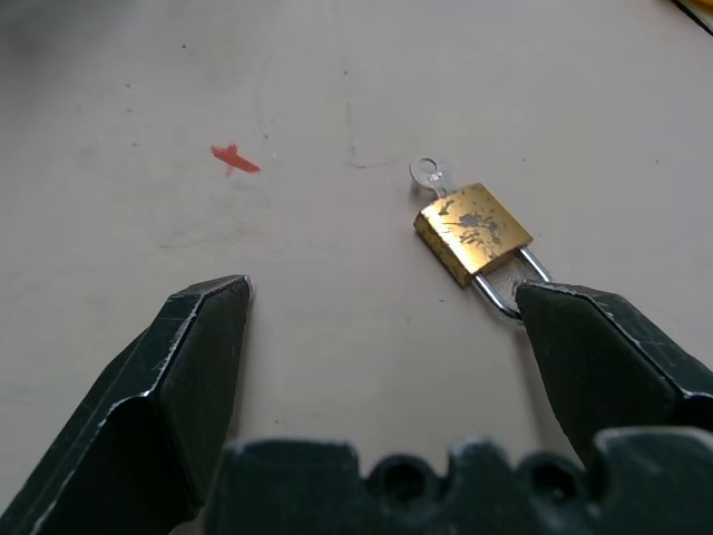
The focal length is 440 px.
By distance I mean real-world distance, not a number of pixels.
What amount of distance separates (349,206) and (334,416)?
60mm

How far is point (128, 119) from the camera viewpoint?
0.455 feet

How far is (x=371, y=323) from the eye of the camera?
0.11 metres

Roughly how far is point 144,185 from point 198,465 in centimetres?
8.9

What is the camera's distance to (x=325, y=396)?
101 millimetres

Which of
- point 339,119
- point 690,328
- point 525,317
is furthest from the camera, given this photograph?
point 339,119

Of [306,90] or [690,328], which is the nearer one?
[690,328]

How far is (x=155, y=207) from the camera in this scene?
12.3 cm

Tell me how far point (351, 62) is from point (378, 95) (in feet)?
0.06

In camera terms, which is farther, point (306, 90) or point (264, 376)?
point (306, 90)

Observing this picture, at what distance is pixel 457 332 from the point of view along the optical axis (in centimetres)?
11.3

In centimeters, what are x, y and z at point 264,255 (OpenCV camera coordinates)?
(-2.3, -0.3, 11.9)

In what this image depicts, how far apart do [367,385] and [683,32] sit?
0.738ft

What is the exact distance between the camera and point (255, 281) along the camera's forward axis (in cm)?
11.4

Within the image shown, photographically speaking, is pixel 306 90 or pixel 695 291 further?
pixel 306 90

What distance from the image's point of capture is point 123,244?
0.380ft

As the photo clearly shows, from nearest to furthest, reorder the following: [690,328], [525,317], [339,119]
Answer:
[525,317] → [690,328] → [339,119]

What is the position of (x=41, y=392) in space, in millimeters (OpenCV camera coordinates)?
(-67, 27, 94)

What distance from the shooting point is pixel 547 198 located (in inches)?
5.50

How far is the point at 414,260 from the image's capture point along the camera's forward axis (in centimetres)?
12.3

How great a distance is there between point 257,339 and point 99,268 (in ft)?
0.15

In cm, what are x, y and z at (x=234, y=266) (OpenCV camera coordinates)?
(-3.1, 0.0, 11.6)

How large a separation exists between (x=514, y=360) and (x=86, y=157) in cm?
13.2
